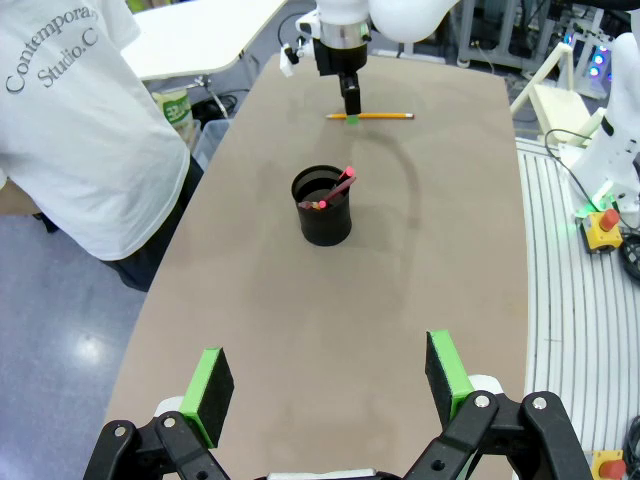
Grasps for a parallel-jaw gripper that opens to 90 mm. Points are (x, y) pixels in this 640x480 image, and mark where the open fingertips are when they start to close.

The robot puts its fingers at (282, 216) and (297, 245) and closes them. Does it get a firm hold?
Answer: No

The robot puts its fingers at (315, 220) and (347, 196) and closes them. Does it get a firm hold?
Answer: No

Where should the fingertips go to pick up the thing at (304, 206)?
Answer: [[336, 175], [361, 203]]

